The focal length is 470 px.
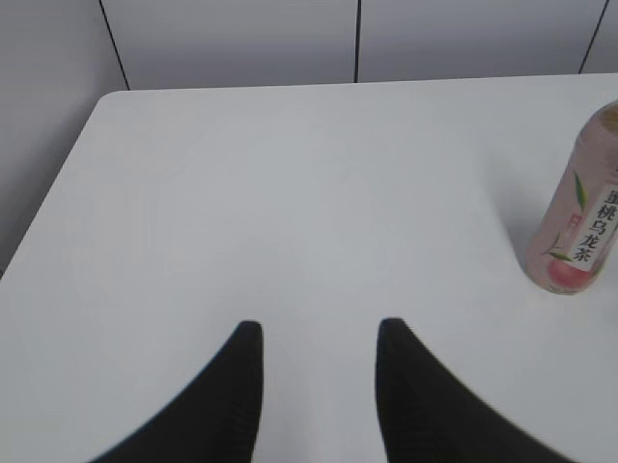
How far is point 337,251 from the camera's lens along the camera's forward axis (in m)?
0.486

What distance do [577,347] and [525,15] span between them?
0.521 meters

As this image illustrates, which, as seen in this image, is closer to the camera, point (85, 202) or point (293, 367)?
point (293, 367)

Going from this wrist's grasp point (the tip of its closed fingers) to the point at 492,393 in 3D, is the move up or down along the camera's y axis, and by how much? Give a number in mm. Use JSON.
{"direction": "down", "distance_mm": 103}

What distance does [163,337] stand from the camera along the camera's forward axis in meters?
0.424

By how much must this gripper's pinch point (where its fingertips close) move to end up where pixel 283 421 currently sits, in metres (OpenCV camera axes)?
(-0.022, 0.122, 0.245)

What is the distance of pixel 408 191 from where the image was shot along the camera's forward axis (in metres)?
0.546

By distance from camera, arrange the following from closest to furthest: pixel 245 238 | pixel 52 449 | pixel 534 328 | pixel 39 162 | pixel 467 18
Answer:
pixel 52 449, pixel 534 328, pixel 245 238, pixel 39 162, pixel 467 18

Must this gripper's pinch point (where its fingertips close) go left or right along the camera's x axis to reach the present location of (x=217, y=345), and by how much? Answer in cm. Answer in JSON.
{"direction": "left", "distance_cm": 8.2}

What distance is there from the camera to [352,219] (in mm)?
517

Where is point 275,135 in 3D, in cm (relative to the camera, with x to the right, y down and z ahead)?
(-4.5, -10.9, 64.0)

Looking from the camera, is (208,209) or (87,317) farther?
(208,209)

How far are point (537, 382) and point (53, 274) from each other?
1.489 ft

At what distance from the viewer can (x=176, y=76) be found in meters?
0.811

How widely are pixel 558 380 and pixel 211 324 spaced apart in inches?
11.44

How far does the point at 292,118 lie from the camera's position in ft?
2.196

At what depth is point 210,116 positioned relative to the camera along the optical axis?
685 mm

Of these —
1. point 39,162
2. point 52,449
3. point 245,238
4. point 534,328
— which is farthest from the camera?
point 39,162

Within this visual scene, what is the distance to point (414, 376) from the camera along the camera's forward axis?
8.9cm

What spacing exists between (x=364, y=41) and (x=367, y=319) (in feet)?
1.626

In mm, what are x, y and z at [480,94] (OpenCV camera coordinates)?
(246, -175, 688)

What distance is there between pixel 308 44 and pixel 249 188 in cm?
31.5

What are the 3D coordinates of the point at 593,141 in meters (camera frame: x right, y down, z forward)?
(0.208, -0.055, 0.351)

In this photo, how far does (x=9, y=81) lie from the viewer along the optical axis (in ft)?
1.817

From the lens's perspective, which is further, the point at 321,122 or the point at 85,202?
the point at 321,122

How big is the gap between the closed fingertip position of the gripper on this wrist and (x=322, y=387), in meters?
0.283

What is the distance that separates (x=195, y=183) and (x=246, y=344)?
0.494 metres
